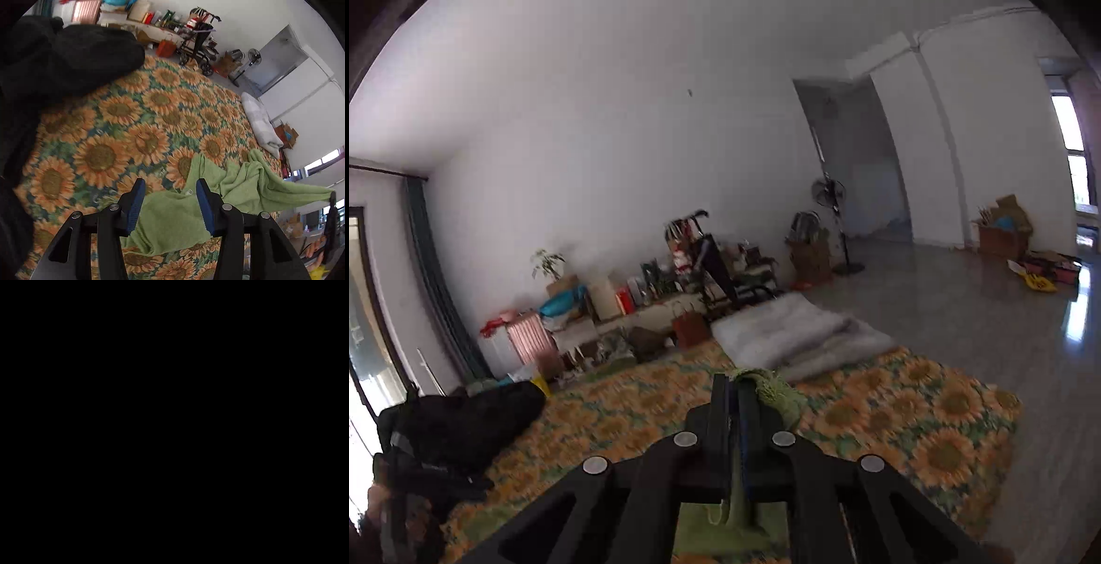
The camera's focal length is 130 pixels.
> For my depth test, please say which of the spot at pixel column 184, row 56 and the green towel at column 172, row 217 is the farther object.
spot at pixel column 184, row 56
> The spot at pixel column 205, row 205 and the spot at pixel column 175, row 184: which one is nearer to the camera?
spot at pixel column 205, row 205
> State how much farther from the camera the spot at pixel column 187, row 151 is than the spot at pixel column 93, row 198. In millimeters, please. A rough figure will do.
100
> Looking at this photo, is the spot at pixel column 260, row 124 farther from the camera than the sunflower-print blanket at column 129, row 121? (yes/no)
yes
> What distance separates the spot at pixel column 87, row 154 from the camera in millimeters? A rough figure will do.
163
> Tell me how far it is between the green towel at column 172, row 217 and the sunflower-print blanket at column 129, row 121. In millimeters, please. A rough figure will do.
169
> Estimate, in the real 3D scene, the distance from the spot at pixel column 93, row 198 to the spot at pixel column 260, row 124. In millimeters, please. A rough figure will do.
559
